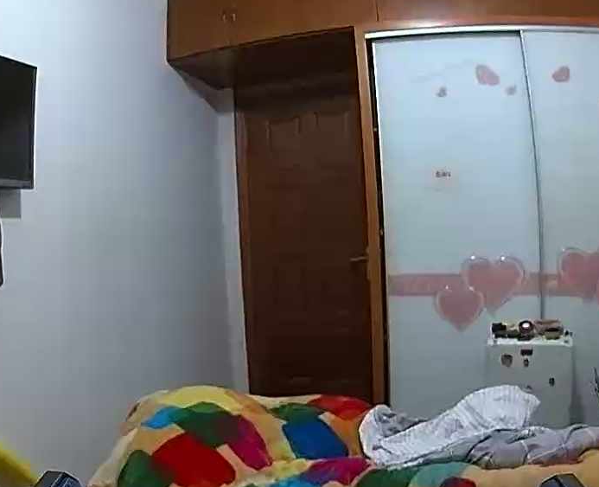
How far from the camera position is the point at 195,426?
1.104 meters

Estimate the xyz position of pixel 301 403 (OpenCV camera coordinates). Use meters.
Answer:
(0.004, 0.435, 1.418)

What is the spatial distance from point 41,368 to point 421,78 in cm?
197.5

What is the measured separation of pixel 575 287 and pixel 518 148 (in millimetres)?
652

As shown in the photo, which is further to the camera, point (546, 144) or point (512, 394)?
point (546, 144)

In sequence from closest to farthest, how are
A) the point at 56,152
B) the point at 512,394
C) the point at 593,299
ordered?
1. the point at 512,394
2. the point at 56,152
3. the point at 593,299

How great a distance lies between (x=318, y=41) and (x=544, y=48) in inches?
42.37

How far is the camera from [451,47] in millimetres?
2280

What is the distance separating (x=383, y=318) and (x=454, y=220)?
1.778 feet

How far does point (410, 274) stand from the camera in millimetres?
2343

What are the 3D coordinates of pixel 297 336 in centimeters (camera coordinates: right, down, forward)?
(-1.1, 54.4, 313.1)

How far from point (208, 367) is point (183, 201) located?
0.933 m

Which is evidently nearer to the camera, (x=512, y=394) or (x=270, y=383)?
(x=512, y=394)

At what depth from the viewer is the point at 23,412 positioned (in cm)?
155.7

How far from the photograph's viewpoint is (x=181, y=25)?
8.690 feet

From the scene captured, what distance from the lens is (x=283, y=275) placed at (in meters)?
3.155

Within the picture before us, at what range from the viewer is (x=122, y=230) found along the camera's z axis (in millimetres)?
2241

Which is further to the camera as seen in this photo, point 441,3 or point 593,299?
point 441,3

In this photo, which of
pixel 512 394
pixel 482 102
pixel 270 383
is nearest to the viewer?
pixel 512 394

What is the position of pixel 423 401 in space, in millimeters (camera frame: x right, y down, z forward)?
(564, 707, 2307)

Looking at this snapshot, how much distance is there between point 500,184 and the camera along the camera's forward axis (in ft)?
7.271

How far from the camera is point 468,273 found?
2259mm

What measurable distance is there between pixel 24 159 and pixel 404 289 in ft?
5.382
